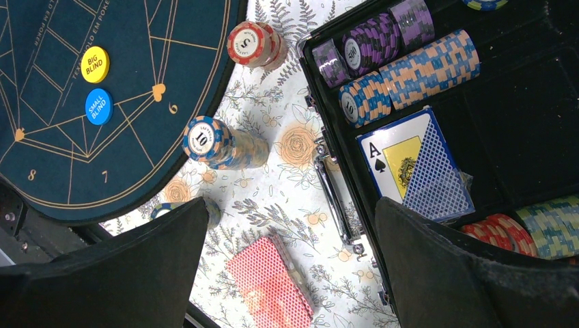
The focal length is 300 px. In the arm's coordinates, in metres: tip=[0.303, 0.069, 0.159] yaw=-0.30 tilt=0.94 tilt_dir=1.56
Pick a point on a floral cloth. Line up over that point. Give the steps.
Floral cloth: pixel (270, 198)
Going straight down, the gripper lands at: (348, 187)
Error right in the image ≈ -0.086 m
Error up in the image ≈ -0.013 m
Image right, in the arm's axes = (cos(yaw), sin(yaw)) = (cos(-0.30), sin(-0.30)) = (0.955, -0.296)
Image up, in the arm's axes = (-sin(yaw), cos(yaw)) = (0.296, 0.955)
Move = error right × image right + error up × image up = -0.086 × (0.955, -0.296) + (-0.013) × (0.296, 0.955) = (-0.086, 0.013) m
New position = tip + move = (0.303, 0.069) + (-0.086, 0.013) = (0.217, 0.082) m
Distance to move = √((-0.086)² + 0.013²) = 0.087 m
Lined up to begin with (within 0.02 m)? 0.087 ≥ 0.02, so no
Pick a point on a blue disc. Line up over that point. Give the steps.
Blue disc: pixel (99, 100)
Going straight down, the gripper lands at: (348, 187)
Error right in the image ≈ -0.341 m
Error up in the image ≈ 0.114 m
Image right, in the arm's axes = (cos(yaw), sin(yaw)) = (cos(-0.30), sin(-0.30)) = (0.955, -0.296)
Image up, in the arm's axes = (-sin(yaw), cos(yaw)) = (0.296, 0.955)
Move = error right × image right + error up × image up = -0.341 × (0.955, -0.296) + 0.114 × (0.296, 0.955) = (-0.292, 0.210) m
New position = tip + move = (0.303, 0.069) + (-0.292, 0.210) = (0.011, 0.279) m
Distance to move = √((-0.292)² + 0.210²) = 0.360 m
Lined up to begin with (within 0.02 m)? 0.360 ≥ 0.02, so no
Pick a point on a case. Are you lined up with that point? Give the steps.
Case: pixel (507, 115)
Going straight down, the gripper lands at: (348, 187)
Error right in the image ≈ 0.130 m
Error up in the image ≈ 0.060 m
Image right, in the arm's axes = (cos(yaw), sin(yaw)) = (cos(-0.30), sin(-0.30)) = (0.955, -0.296)
Image up, in the arm's axes = (-sin(yaw), cos(yaw)) = (0.296, 0.955)
Move = error right × image right + error up × image up = 0.130 × (0.955, -0.296) + 0.060 × (0.296, 0.955) = (0.142, 0.019) m
New position = tip + move = (0.303, 0.069) + (0.142, 0.019) = (0.445, 0.088) m
Distance to move = √(0.142² + 0.019²) = 0.143 m
Lined up (within 0.02 m)? 0.143 ≥ 0.02, so no
